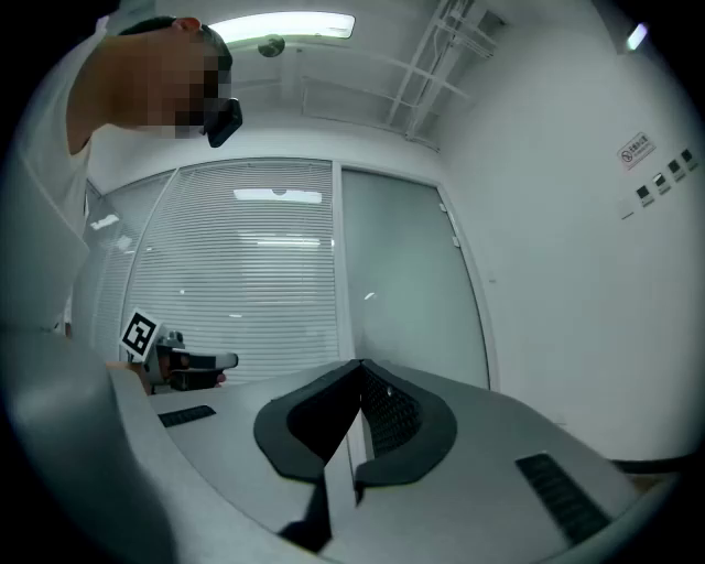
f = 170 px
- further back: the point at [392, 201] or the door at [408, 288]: the point at [392, 201]
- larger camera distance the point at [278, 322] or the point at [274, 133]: the point at [274, 133]
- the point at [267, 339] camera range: 612 mm
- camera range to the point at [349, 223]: 942 mm
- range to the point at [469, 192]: 1203 mm
